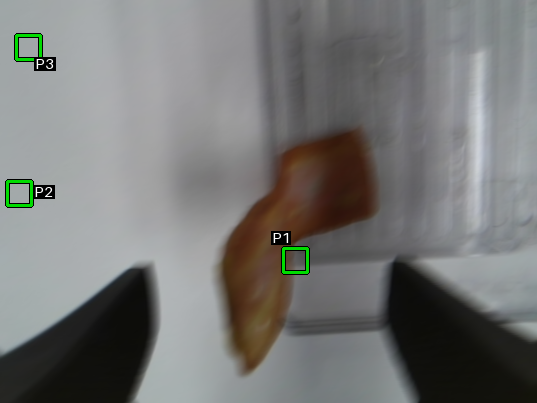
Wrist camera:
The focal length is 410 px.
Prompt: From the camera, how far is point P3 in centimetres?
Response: 18.8

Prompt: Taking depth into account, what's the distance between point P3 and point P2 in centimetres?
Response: 6.7

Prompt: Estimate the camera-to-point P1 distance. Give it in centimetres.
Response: 20.5

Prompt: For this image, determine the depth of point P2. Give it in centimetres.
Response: 19.7

